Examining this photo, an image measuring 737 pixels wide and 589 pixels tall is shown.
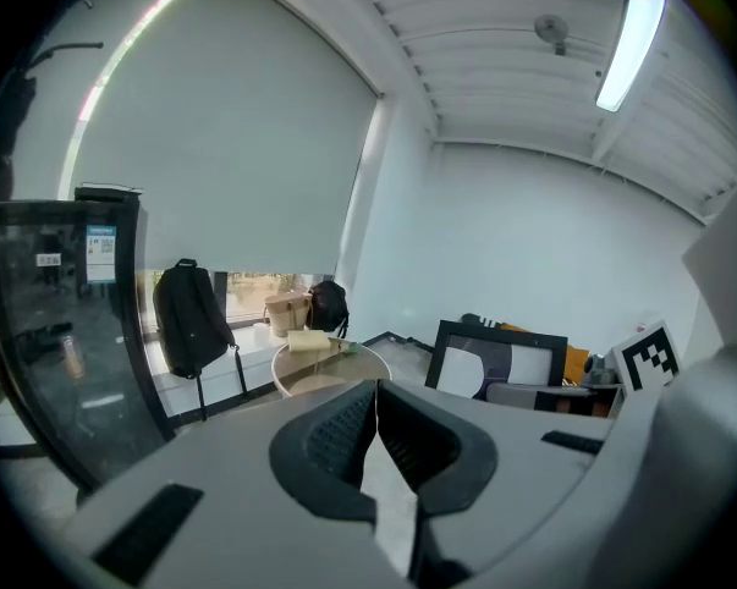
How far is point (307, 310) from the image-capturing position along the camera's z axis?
132.5 centimetres

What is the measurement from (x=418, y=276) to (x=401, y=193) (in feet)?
3.443

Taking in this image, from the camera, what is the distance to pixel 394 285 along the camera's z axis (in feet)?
7.226

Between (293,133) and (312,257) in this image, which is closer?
(293,133)

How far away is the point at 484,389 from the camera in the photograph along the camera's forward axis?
0.174 metres

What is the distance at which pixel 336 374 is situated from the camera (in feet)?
3.891

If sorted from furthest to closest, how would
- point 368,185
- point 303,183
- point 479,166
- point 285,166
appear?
point 479,166, point 368,185, point 303,183, point 285,166

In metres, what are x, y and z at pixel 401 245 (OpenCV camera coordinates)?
(0.377, -0.571, 2.059)

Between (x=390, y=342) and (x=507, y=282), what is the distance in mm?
1607

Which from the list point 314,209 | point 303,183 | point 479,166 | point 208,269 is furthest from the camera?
point 479,166

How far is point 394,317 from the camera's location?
249.6cm

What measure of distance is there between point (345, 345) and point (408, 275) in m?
1.517

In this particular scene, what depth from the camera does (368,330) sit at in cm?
201.4

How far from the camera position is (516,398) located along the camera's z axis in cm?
13.7

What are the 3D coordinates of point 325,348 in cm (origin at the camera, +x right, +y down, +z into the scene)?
(-25.1, 31.9, 104.9)

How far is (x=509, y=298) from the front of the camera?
1.757 metres

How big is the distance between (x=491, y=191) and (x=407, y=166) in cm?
107.0

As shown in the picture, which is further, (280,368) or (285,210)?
(285,210)

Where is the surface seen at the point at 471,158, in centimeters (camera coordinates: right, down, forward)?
(129.9, -174.5, 184.3)

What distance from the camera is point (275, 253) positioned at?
1.146 m

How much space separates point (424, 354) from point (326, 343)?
5.133 ft

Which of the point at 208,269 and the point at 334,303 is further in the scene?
the point at 334,303

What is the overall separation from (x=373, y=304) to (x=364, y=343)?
0.469 meters
